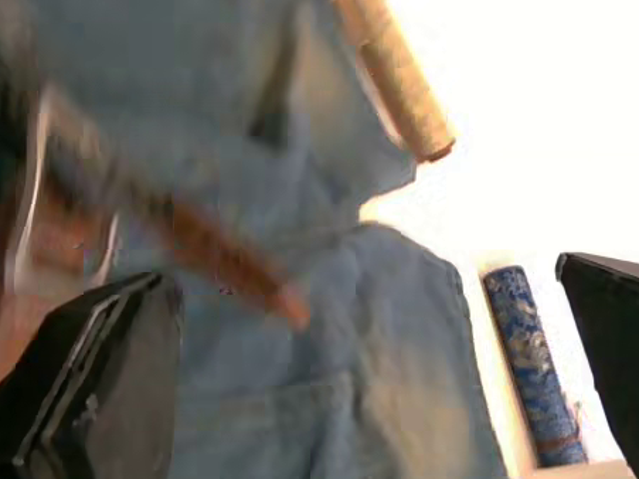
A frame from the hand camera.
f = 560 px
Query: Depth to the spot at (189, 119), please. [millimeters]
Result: 278
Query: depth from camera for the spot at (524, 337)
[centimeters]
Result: 55
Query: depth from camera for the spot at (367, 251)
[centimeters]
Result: 37
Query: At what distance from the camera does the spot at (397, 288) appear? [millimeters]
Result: 394
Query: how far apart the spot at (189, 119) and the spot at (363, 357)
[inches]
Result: 6
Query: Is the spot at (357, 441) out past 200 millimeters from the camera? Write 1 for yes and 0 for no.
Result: 1
